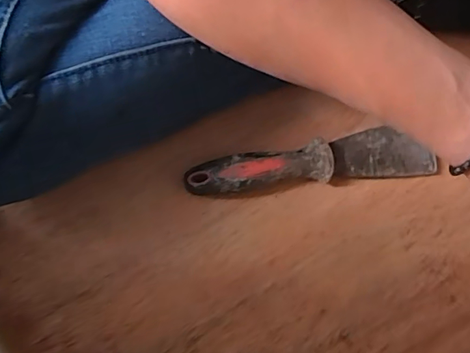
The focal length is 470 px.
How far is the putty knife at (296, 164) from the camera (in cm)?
39.7
